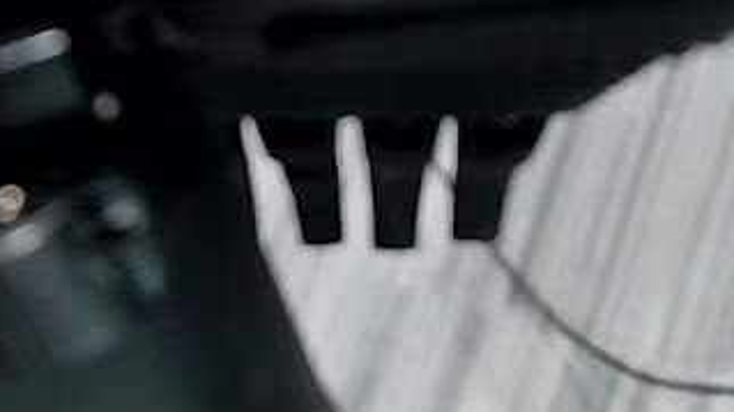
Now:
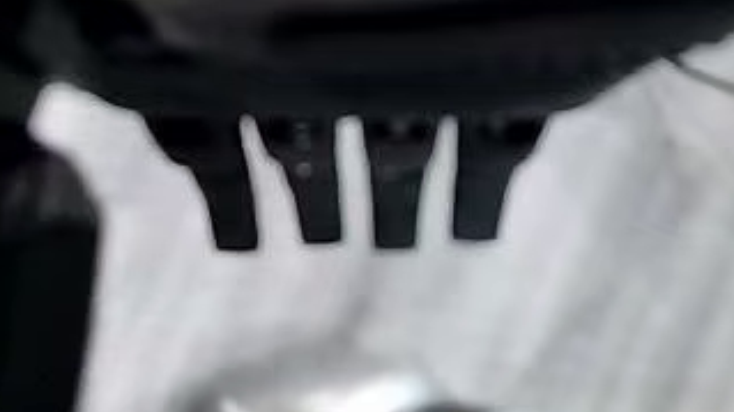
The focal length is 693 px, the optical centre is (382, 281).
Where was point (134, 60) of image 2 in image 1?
on the gripper
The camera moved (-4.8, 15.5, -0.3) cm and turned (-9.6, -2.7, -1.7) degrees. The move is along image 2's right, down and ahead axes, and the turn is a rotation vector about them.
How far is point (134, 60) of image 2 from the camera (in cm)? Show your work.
Same point in image 1: it moves with the camera, so can't triangulate
Estimated depth ≈ 6.2 cm
